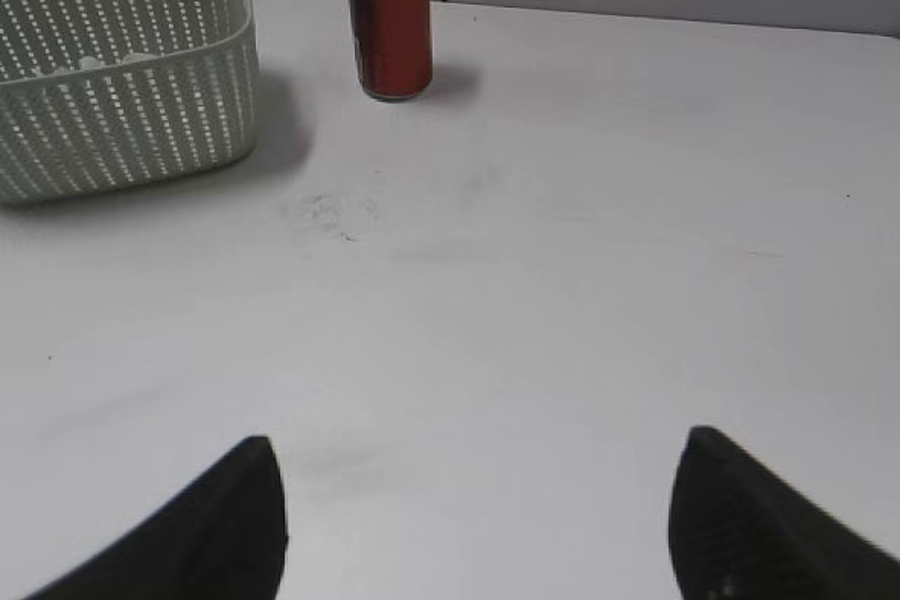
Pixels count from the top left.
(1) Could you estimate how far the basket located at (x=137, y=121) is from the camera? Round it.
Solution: About 17 inches.
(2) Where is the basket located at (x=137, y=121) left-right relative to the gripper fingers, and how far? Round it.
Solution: Left: 8 inches.
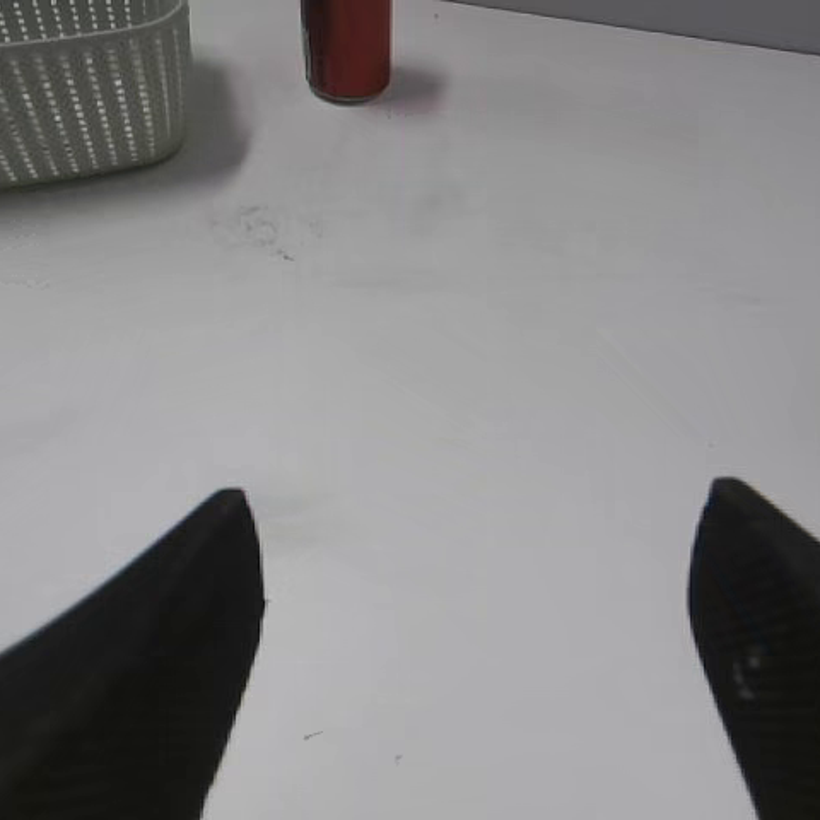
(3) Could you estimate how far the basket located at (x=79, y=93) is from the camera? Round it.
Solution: About 17 inches.
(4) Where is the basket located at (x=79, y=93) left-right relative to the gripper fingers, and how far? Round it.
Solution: Left: 8 inches.
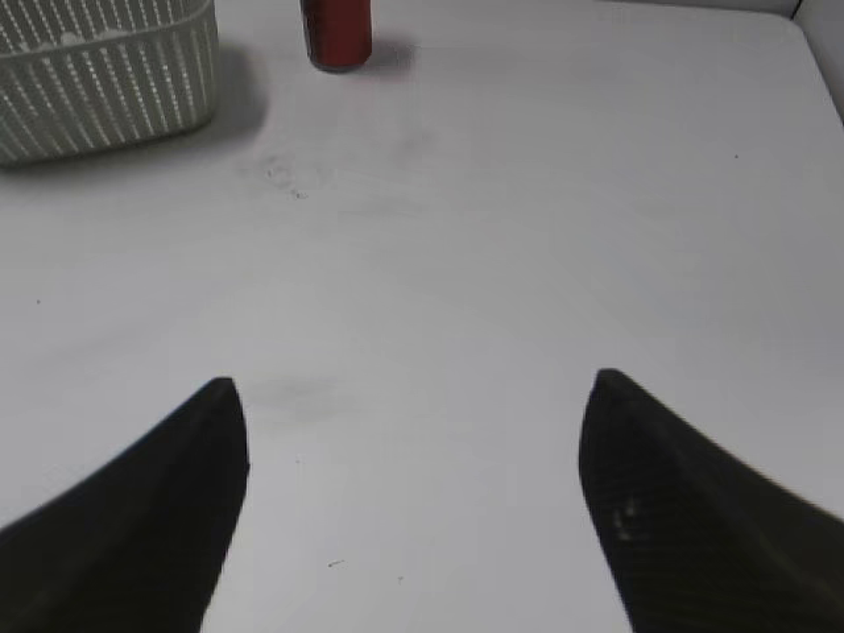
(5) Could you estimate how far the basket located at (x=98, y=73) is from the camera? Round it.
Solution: About 16 inches.
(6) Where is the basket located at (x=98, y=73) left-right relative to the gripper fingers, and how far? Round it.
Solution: Left: 8 inches.
